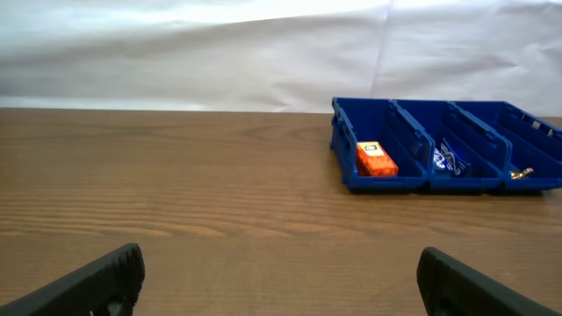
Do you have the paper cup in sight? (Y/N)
N
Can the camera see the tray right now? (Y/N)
Y
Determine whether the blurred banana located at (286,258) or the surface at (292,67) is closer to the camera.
no blurred banana in this image
